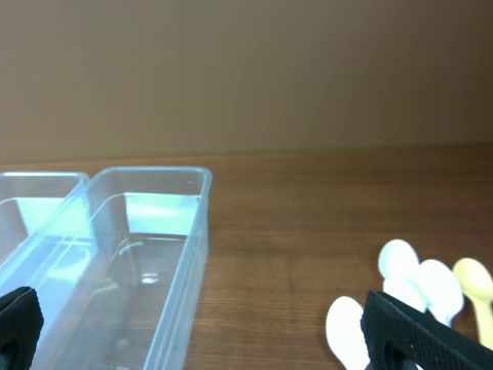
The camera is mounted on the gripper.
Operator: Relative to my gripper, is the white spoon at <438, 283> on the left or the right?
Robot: Right
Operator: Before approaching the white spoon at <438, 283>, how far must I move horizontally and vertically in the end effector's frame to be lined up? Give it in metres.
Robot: Right: 0.222 metres, down: 0.143 metres
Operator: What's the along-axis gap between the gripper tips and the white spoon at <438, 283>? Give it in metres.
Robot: 0.174 metres
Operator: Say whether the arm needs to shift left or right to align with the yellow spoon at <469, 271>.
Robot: Right
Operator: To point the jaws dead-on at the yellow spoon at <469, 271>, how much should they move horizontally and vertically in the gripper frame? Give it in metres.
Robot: Right: 0.258 metres, down: 0.138 metres
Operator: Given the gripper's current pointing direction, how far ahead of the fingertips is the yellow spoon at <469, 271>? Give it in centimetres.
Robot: 18.4 centimetres
